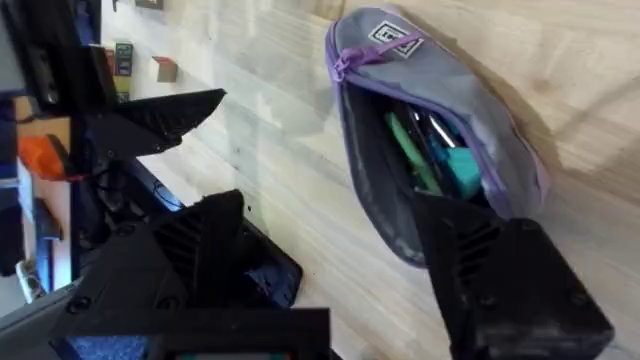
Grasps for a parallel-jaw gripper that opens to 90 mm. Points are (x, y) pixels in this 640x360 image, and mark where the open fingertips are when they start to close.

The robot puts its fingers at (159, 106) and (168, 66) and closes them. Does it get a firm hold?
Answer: No

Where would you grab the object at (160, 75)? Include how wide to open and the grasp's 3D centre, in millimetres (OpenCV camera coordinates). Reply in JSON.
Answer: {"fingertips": [[164, 85], [170, 52]], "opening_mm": 56, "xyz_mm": [-248, -167, 582]}

